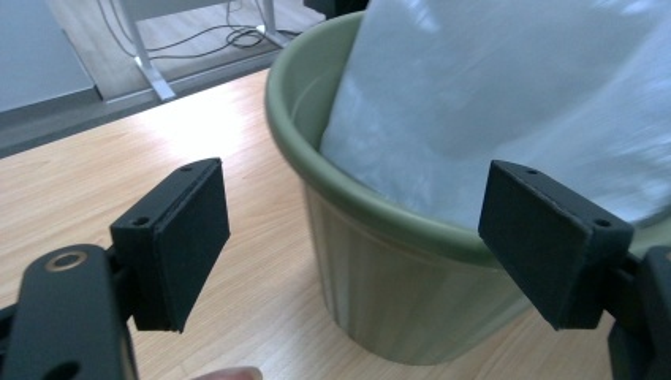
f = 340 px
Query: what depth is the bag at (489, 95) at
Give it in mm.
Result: That's 182 millimeters.
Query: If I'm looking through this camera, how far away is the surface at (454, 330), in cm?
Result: That's 18.8 centimeters.
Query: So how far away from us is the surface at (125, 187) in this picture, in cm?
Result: The camera is 38.9 centimeters from the surface at (125, 187).
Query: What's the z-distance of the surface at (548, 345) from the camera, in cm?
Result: The camera is 28.0 centimeters from the surface at (548, 345).
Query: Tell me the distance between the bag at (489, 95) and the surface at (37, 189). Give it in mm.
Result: Roughly 469 millimeters.
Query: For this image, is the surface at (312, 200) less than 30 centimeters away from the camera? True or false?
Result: True
